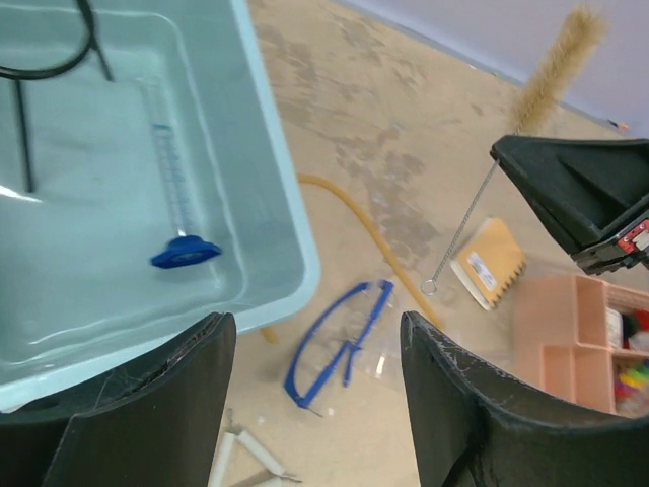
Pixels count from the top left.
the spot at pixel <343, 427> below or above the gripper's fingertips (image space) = below
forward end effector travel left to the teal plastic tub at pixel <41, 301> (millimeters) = 107
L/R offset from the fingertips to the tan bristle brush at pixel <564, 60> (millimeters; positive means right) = 139
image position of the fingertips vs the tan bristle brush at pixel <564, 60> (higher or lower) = lower
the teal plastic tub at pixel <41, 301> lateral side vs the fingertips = left
